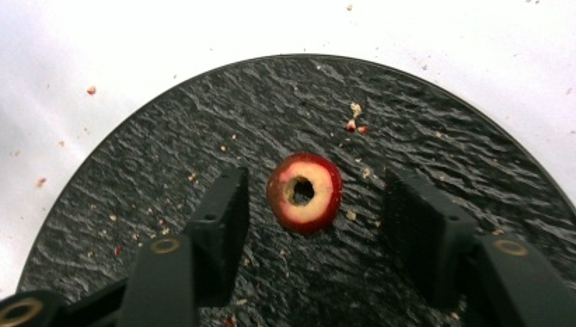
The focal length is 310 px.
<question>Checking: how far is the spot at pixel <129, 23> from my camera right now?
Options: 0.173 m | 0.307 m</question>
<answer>0.173 m</answer>
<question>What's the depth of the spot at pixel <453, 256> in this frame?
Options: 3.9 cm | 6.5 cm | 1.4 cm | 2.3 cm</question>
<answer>6.5 cm</answer>
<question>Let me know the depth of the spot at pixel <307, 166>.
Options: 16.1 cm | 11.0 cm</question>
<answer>11.0 cm</answer>
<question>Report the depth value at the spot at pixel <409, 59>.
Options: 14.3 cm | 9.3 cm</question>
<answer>14.3 cm</answer>
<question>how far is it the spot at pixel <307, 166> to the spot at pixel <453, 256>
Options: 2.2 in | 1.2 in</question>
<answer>2.2 in</answer>
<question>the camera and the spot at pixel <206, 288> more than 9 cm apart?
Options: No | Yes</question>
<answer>No</answer>
